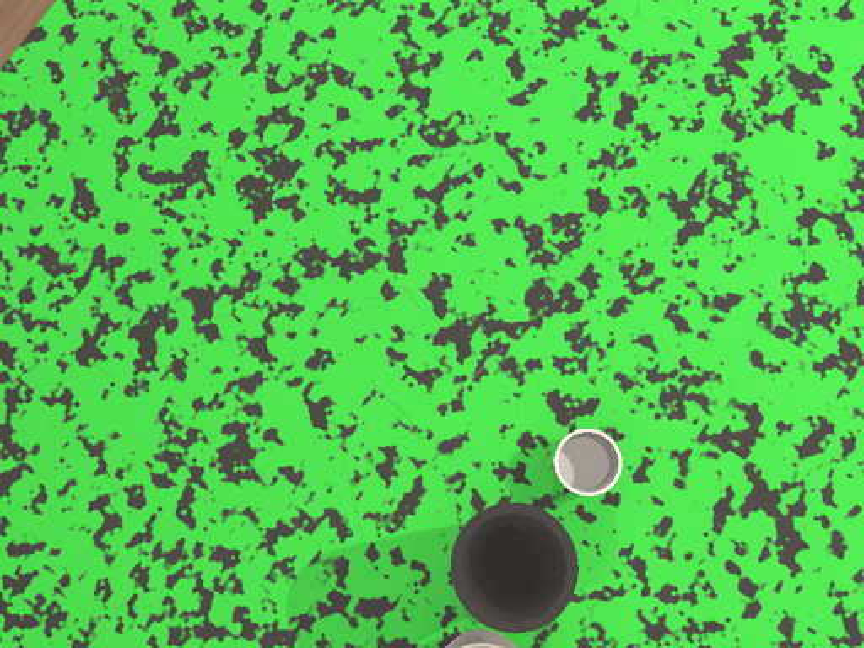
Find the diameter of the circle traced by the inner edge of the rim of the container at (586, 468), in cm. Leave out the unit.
3
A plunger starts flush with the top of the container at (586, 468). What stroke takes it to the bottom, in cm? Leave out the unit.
2
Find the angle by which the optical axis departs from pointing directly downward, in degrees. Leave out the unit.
10
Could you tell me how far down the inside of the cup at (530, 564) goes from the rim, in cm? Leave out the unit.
7
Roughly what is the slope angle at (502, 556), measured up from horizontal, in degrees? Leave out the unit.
0
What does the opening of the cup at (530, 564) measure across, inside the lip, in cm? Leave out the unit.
4
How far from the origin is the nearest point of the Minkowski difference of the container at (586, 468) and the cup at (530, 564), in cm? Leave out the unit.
2
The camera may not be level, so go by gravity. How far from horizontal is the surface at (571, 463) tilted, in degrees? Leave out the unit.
0
